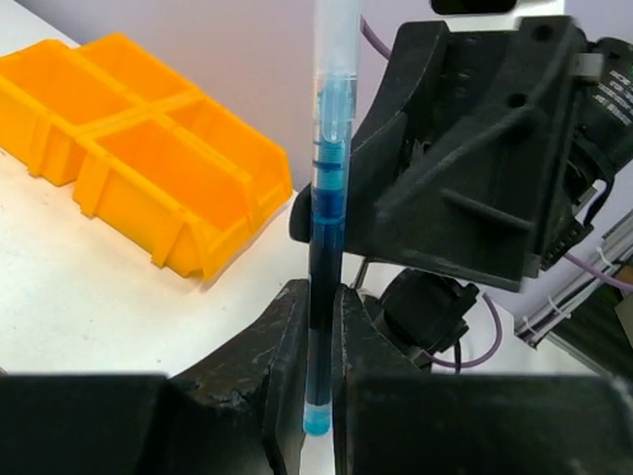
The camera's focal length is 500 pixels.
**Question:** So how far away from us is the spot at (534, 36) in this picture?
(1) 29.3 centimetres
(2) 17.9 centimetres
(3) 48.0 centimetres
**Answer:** (2)

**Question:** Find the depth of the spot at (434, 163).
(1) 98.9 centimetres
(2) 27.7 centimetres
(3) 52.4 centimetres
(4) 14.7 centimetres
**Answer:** (4)

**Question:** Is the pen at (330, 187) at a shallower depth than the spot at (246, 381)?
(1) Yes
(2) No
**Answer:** (2)

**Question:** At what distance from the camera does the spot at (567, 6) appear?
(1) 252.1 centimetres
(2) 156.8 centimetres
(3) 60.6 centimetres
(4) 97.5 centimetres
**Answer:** (3)

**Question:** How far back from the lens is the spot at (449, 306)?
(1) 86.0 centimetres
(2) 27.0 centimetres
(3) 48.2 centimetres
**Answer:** (3)

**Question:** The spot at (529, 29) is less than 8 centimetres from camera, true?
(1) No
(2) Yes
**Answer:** (1)

